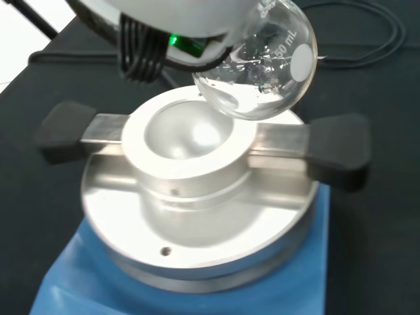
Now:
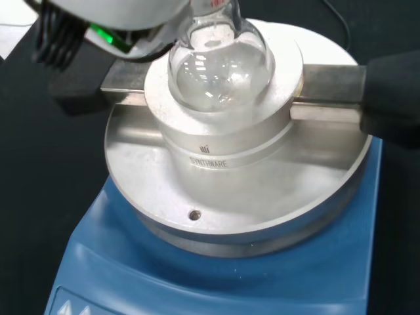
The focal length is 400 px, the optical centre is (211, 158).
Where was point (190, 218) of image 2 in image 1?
[162, 254]
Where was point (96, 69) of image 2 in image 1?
[77, 122]
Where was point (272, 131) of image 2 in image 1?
[233, 176]
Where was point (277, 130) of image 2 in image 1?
[238, 175]
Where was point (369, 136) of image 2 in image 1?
[316, 182]
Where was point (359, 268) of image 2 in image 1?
[312, 299]
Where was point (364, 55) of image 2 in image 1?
[313, 116]
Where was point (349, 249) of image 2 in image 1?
[303, 282]
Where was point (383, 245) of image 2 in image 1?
[335, 284]
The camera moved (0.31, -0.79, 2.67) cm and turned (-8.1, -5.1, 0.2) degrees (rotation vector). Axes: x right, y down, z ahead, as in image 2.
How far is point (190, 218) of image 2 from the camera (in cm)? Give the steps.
Match in image 1: (162, 254)
Lens distortion: small
With the camera's turn undone = (162, 254) rotated by (8.1, 5.1, -0.2) degrees = (199, 195)
Disparity in y = 195 − 218 = -23 px
Pixels from centre = 195 − 158 = 37 px
Depth = (focal length × move down − pixels from centre × move ahead) ÷ disparity = (400 × (-0.79) − 37 × 2.67) ÷ (-23) = (-316 − 98.79) ÷ (-23) = -414.79 ÷ (-23) = 18.0 cm
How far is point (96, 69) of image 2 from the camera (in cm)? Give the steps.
Match in image 1: (77, 122)
Lens distortion: small
With the camera's turn undone = (77, 122) rotated by (8.1, 5.1, -0.2) degrees = (113, 66)
Disparity in x = 113 − 96 = 17 px
Pixels from centre = 113 − 211 = -98 px
Depth = (focal length × move right − pixels from centre × move ahead) ÷ disparity = (400 × 0.31 − (-98) × 2.67) ÷ 17 = (124 − (-261.66)) ÷ 17 = 385.66 ÷ 17 = 22.7 cm
